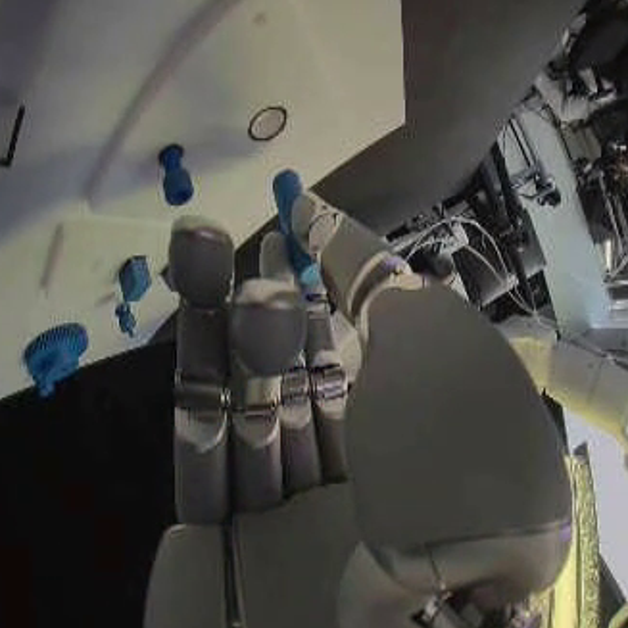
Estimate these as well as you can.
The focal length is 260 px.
estimated depth of the point at [506, 194] ... 48 centimetres.
the point at [571, 264] distance from viewpoint ... 175 centimetres.
point-to-point distance the point at [571, 264]–the point at [143, 221] ... 314 centimetres.
